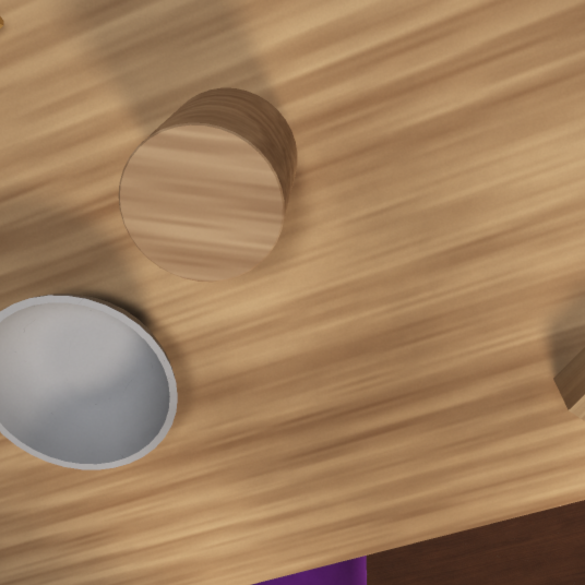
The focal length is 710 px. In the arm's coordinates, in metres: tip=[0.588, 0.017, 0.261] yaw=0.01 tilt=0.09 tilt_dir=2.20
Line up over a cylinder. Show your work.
Cylinder: at (211, 186)
Spot straight below the gripper: (339, 187)
Gap right in the picture ≈ -0.036 m
Gap up in the picture ≈ 0.018 m
Picture right, in the arm's axes = (cos(yaw), sin(yaw)) = (cos(0.01), sin(0.01)) = (1.000, 0.010)
Picture up, in the arm's axes = (-sin(yaw), cos(yaw)) = (-0.010, 1.000)
Move = gap right × picture right + gap up × picture up = -0.036 × (1.000, 0.010) + 0.018 × (-0.010, 1.000) = (-0.036, 0.018) m
Goal = tip + move = (0.588, 0.017) + (-0.036, 0.018) = (0.552, 0.035) m
Length of the move = √((-0.036)² + 0.018²) = 0.040 m
Lined up before moving (within 0.02 m)? 0.040 ≥ 0.02, so no
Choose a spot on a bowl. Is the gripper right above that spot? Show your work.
Bowl: at (74, 381)
Spot straight below the gripper: (339, 187)
Gap right in the picture ≈ -0.113 m
Gap up in the picture ≈ -0.083 m
Picture right, in the arm's axes = (cos(yaw), sin(yaw)) = (cos(0.01), sin(0.01)) = (1.000, 0.010)
Picture up, in the arm's axes = (-sin(yaw), cos(yaw)) = (-0.010, 1.000)
Move = gap right × picture right + gap up × picture up = -0.113 × (1.000, 0.010) + (-0.083) × (-0.010, 1.000) = (-0.112, -0.084) m
Goal = tip + move = (0.588, 0.017) + (-0.112, -0.084) = (0.476, -0.067) m
Length of the move = √((-0.112)² + (-0.084)²) = 0.140 m
Lined up (within 0.02 m)? 0.140 ≥ 0.02, so no
